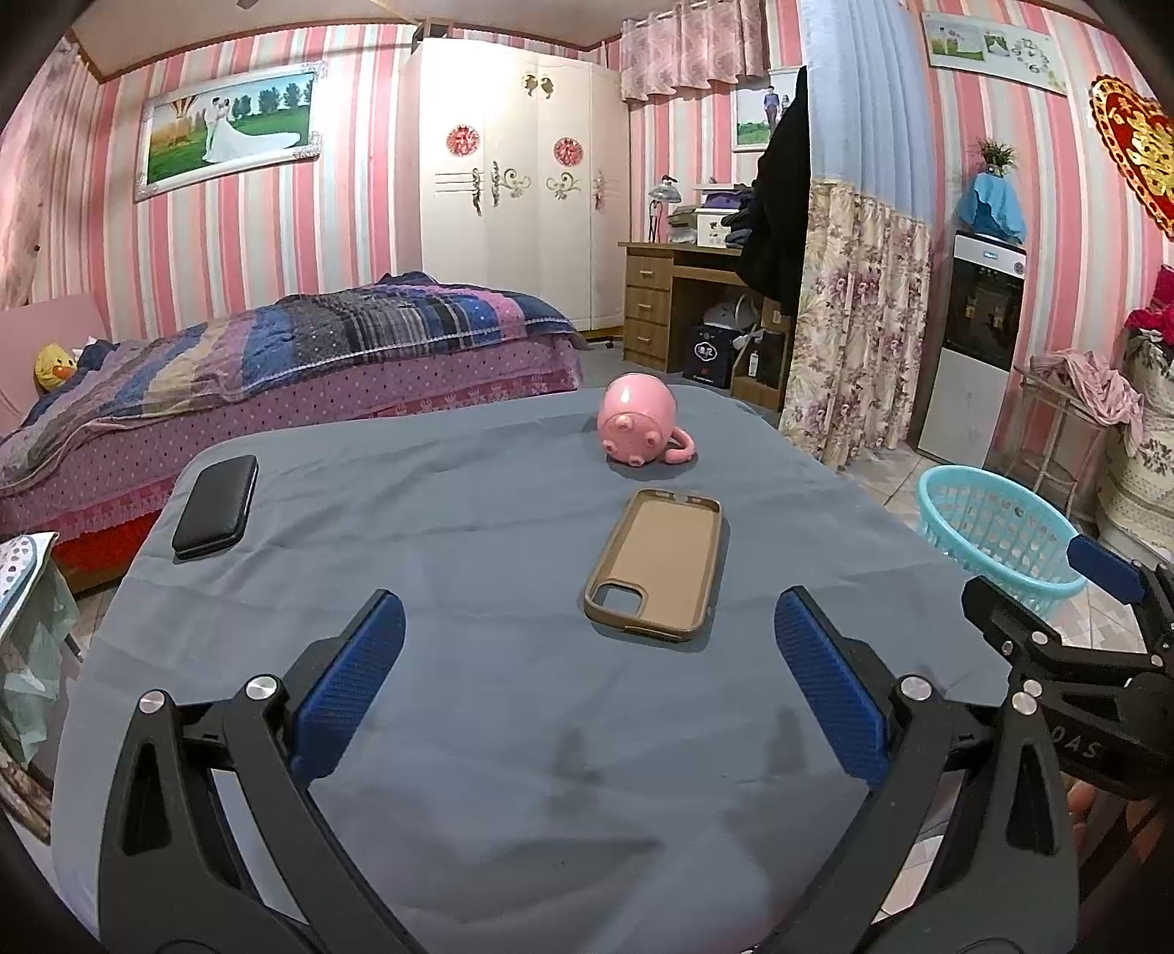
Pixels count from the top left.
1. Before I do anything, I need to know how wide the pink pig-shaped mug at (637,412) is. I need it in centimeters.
8 centimeters
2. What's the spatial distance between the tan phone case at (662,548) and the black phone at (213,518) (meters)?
0.40 meters
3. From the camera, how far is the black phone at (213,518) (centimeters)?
31 centimeters
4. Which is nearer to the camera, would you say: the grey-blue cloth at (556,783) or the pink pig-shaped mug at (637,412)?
the grey-blue cloth
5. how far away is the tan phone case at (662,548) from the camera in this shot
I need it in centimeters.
33 centimeters
